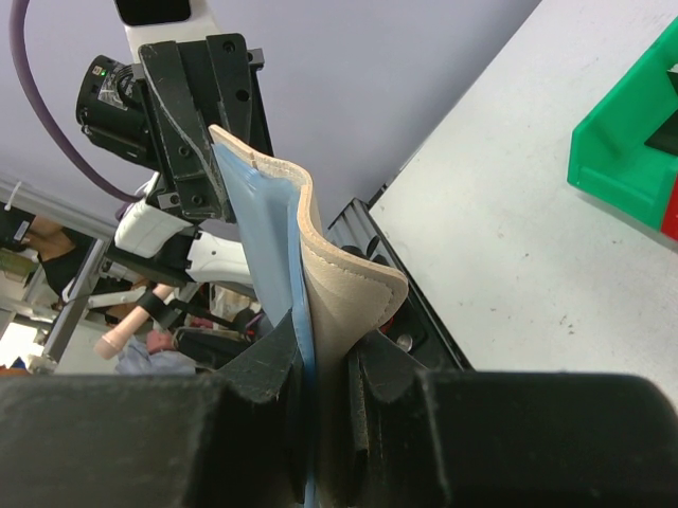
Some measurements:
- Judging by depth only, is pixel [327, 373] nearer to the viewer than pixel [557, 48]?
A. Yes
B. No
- A
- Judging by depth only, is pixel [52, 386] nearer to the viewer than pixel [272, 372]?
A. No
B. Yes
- B
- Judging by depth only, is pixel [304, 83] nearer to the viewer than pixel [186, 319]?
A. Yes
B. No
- A
